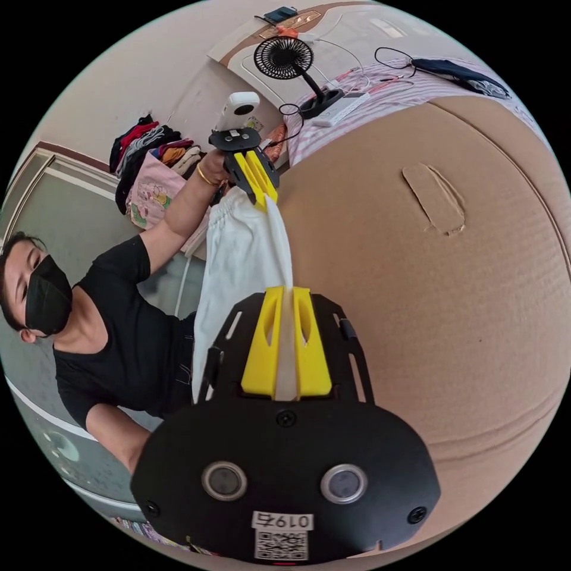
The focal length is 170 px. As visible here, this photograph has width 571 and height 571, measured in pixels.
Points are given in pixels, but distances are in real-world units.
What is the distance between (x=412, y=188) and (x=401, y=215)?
61mm

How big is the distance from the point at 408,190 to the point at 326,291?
21.8 cm

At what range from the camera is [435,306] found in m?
0.15

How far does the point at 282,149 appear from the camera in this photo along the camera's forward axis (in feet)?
2.15

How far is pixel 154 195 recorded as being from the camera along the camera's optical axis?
88.7 centimetres

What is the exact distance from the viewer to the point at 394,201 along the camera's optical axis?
0.701 ft

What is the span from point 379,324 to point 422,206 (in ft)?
0.61

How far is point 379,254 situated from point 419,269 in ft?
0.20

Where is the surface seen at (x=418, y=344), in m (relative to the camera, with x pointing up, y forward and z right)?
(-0.061, 0.152, 0.150)

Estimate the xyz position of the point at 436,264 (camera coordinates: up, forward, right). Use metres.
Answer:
(0.032, 0.158, 0.186)

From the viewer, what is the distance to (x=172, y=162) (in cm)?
79.6

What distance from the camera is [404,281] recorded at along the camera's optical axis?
0.602 feet

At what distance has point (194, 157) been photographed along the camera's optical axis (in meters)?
0.90

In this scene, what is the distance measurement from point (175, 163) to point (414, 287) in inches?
56.70

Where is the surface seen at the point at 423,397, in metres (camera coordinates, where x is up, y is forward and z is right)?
(-0.118, 0.127, 0.151)

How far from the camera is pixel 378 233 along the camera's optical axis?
22.2cm

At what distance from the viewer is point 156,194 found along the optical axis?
0.88 meters
